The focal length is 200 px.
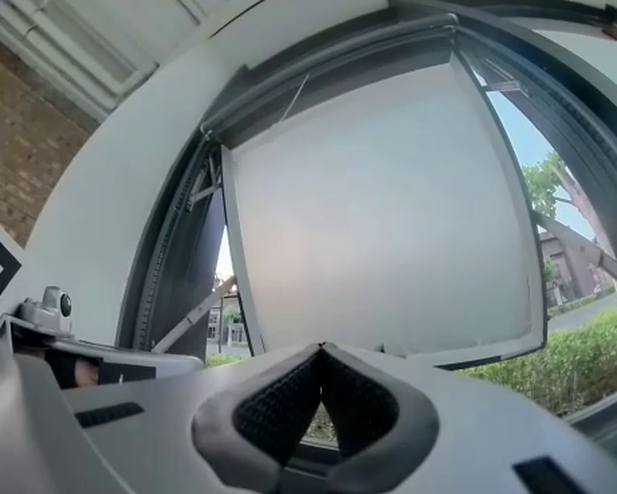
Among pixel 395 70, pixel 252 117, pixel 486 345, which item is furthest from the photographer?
pixel 252 117

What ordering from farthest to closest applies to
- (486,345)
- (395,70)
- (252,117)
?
(252,117)
(395,70)
(486,345)

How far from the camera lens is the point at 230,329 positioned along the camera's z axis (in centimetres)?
56.8

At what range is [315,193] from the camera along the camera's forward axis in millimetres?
532

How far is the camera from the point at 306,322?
21.01 inches

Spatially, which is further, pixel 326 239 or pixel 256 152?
pixel 256 152

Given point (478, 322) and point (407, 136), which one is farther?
point (407, 136)

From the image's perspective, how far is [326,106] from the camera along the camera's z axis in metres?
0.524

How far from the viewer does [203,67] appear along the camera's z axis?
701mm

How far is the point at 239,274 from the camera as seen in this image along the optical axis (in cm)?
62.0

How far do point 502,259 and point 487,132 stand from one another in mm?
296

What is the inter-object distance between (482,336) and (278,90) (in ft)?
2.659

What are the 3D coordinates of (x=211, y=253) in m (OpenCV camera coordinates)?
(-0.298, 0.019, 0.597)

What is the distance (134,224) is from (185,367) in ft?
1.643

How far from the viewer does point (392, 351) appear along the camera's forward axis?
1.402 feet

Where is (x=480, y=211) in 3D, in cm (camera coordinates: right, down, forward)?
(37.1, -7.6, 35.1)

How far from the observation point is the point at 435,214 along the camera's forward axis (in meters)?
0.398

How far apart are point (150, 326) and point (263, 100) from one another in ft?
2.146

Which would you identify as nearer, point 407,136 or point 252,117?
point 407,136

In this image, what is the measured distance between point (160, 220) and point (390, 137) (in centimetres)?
62.3

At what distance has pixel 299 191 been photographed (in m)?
0.555

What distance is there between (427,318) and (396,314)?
0.071 m

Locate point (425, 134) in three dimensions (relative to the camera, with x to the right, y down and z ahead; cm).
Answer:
(27.8, -27.0, 40.4)
